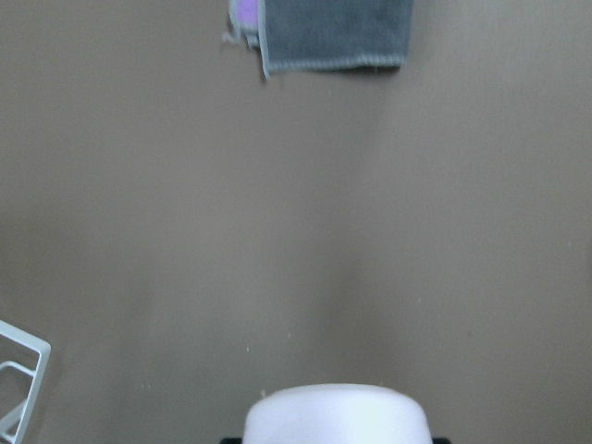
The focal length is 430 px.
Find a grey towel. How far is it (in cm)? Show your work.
Location: (305, 34)
Opposite edges: (259, 38), (408, 38)
Size in pixels = 408 - 259 = 149 px
Real size: about 10.6 cm
Depth = focal length * real size / size in pixels = 430 * 10.6 / 149 = 30.6 cm
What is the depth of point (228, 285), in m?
0.36
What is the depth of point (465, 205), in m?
0.33
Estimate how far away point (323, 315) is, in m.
0.36
